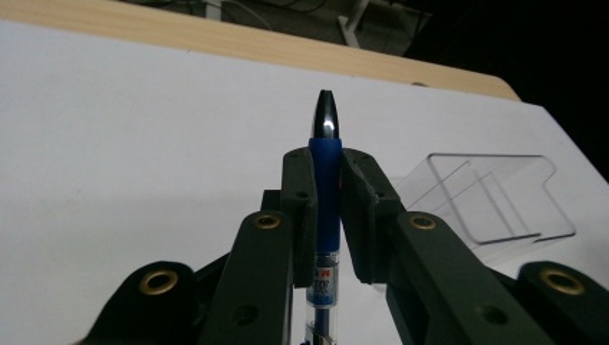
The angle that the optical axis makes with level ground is 51°.
